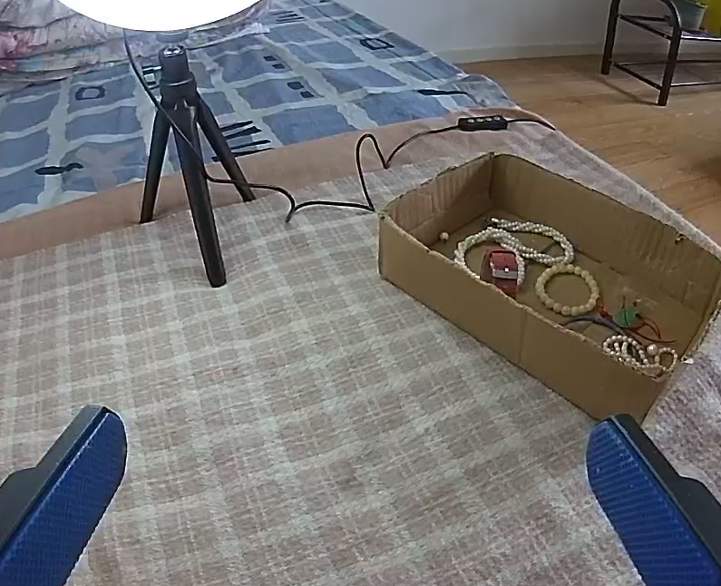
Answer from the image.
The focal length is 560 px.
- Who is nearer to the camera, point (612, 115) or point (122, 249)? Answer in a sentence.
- Point (122, 249) sits closer.
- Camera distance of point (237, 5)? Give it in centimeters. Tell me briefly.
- About 39.4 cm.
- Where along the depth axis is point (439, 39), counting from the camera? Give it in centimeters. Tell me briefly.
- Somewhere near 183.4 cm.
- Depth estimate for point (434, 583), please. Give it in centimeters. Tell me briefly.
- Roughly 28.0 cm from the viewpoint.
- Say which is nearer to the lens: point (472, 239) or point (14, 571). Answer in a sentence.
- That's point (14, 571).
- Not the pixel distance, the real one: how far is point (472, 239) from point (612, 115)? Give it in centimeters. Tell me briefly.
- Roughly 140.7 cm in a straight line.
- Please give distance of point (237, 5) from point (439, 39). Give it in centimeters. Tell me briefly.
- About 163.4 cm, straight-line.
